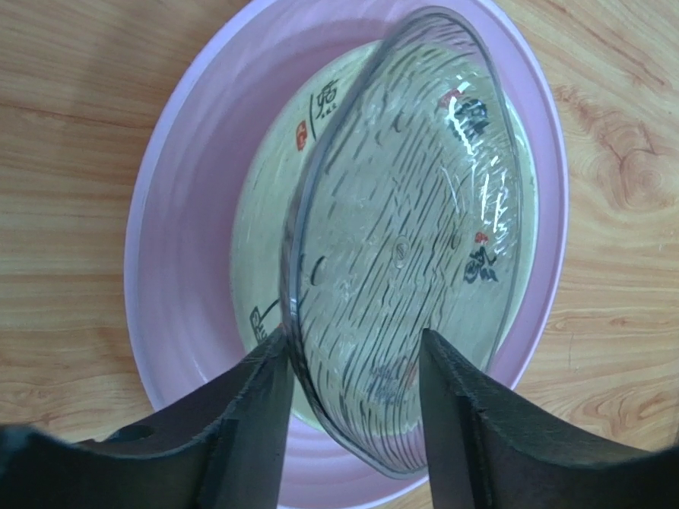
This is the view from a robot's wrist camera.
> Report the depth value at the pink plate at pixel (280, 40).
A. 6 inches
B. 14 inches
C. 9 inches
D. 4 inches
A
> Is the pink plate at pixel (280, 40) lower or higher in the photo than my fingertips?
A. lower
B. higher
B
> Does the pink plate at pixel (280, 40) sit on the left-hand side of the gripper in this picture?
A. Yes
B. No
A
